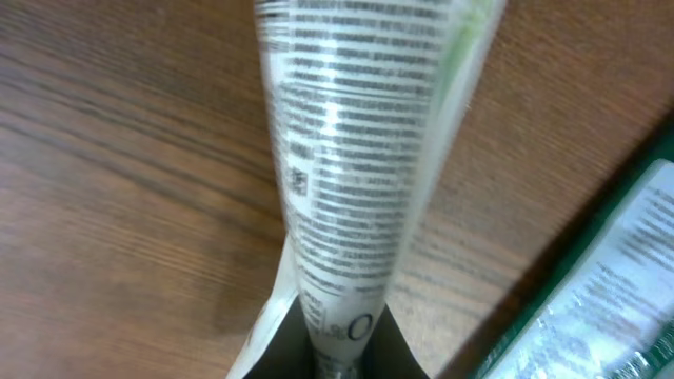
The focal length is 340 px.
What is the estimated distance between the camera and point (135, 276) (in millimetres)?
139

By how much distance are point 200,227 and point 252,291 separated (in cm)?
3.5

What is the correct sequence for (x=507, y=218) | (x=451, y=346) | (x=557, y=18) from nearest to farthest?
(x=557, y=18) → (x=507, y=218) → (x=451, y=346)

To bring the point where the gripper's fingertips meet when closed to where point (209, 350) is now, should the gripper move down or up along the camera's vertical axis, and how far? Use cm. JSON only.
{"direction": "down", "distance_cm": 3.8}

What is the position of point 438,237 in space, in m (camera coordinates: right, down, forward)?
(0.043, 0.020, 0.142)

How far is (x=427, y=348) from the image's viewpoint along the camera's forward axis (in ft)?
0.528

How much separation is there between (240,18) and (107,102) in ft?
0.179

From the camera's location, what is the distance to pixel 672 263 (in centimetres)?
13.7

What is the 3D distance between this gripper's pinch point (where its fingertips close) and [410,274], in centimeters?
6.1

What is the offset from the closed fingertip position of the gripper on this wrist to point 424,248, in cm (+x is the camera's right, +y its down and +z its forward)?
(3.8, -0.9, 4.8)

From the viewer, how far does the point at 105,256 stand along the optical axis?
0.135 metres

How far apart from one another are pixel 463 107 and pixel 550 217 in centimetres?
6.2

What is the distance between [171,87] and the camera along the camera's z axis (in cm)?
11.7

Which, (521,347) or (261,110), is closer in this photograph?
(261,110)

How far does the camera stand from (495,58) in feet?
0.392

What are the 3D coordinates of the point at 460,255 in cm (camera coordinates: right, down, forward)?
(5.4, 2.9, 14.5)

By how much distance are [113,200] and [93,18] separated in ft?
0.206

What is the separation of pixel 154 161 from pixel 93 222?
3.6cm

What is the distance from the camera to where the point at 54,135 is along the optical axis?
0.119 meters

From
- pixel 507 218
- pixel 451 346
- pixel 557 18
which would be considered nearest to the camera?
pixel 557 18

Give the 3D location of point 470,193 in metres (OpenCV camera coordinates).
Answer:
(0.054, 0.002, 0.136)

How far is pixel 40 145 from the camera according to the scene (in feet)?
0.394

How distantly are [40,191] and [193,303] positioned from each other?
0.071m

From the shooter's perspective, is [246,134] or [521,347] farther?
[521,347]

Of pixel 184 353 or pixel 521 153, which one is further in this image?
pixel 184 353

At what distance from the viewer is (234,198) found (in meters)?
0.131

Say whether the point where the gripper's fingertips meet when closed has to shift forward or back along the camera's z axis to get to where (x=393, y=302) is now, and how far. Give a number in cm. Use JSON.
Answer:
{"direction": "forward", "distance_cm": 5.6}
